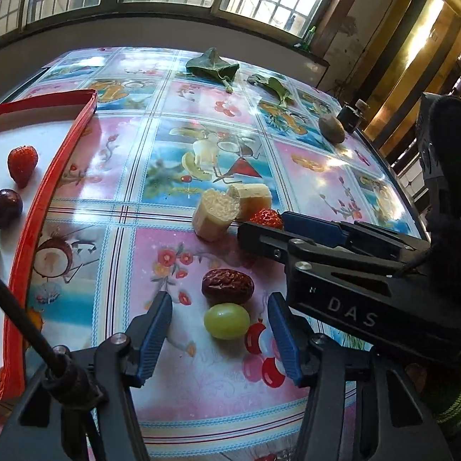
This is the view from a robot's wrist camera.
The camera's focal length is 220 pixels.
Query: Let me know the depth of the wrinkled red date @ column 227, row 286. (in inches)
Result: ~4.8 inches
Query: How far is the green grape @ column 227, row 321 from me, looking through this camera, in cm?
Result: ~10.9 centimeters
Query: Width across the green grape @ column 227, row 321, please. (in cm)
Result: ~2.6 centimeters
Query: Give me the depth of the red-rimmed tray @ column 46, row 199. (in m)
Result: ~0.113 meters
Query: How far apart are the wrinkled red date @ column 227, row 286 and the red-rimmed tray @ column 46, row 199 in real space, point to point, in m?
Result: ~0.136 meters
